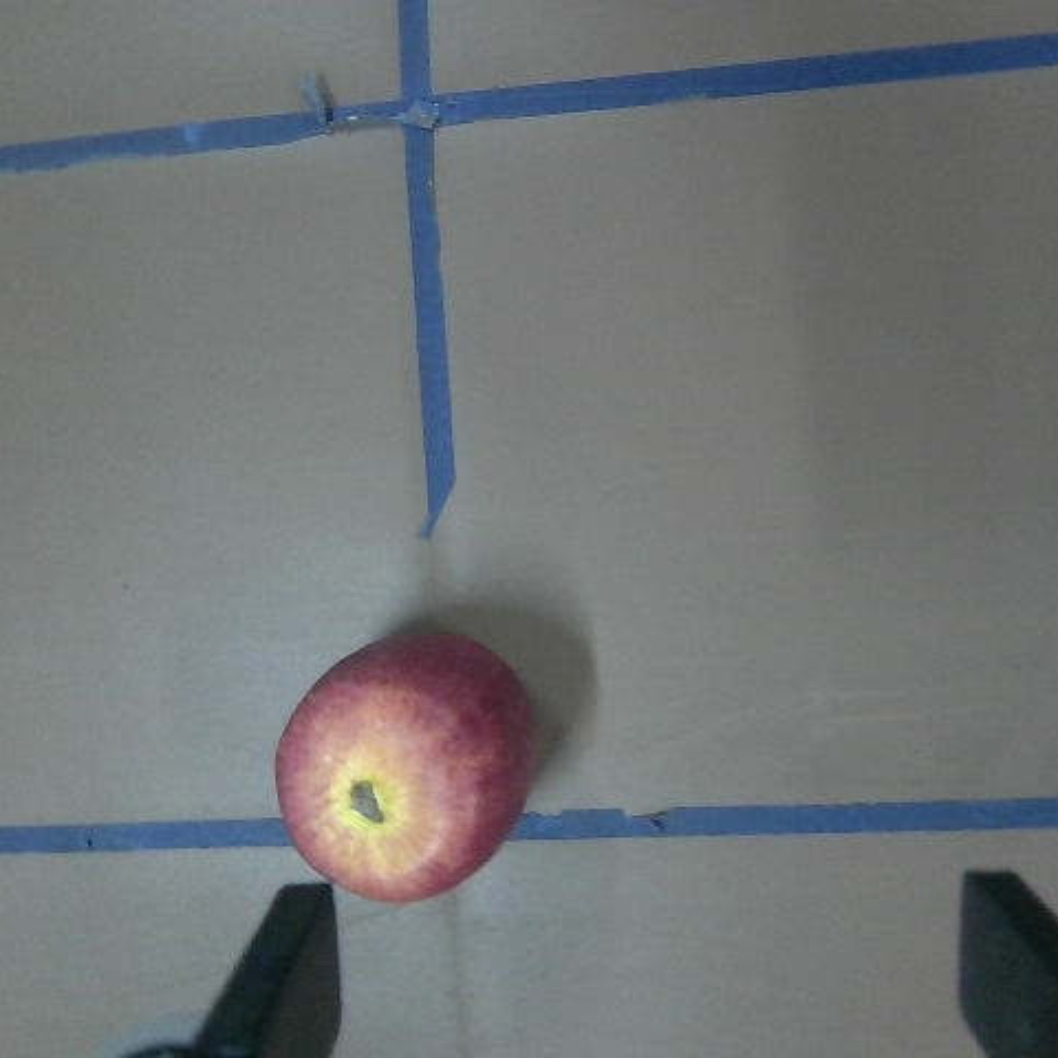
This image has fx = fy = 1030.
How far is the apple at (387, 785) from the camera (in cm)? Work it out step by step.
Real size ≈ 8.2 cm
Edges: (310, 863), (506, 667)
Size in the image = sqrt((506 - 310)^2 + (863 - 667)^2) = 277 px
Distance = focal length * real size / size in the image = 1030 * 8.2 / 277 = 30.5 cm
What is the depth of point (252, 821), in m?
0.357
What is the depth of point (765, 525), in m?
0.330
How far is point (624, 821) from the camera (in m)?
0.342
